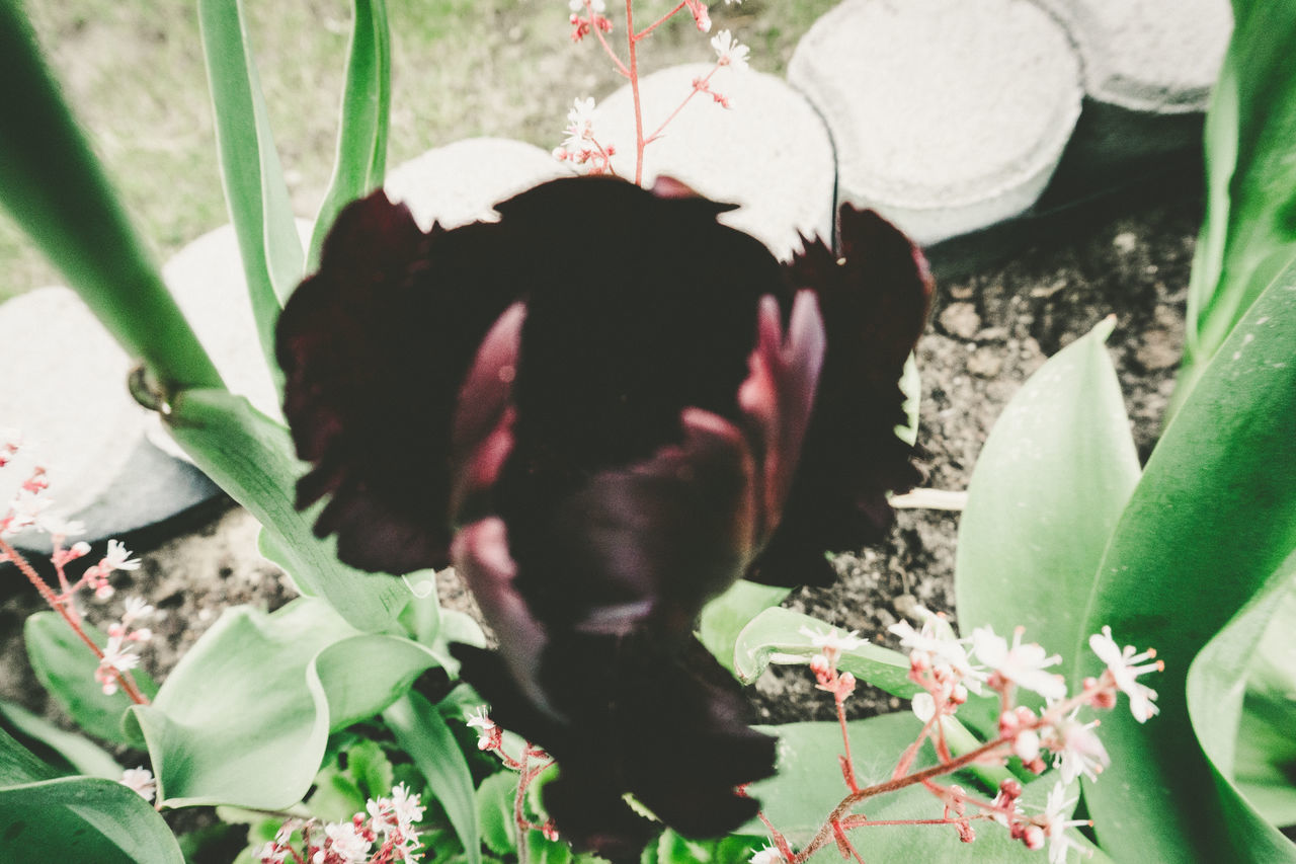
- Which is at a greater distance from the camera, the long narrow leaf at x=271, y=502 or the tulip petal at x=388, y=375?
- the long narrow leaf
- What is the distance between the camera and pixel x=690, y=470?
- 128 mm
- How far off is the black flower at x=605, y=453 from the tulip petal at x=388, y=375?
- 34 mm
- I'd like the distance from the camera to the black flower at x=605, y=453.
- 137 mm
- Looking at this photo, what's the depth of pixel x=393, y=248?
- 138 mm
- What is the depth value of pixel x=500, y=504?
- 134 mm
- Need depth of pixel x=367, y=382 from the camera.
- 135 mm
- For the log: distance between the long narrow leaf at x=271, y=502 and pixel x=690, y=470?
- 118 mm
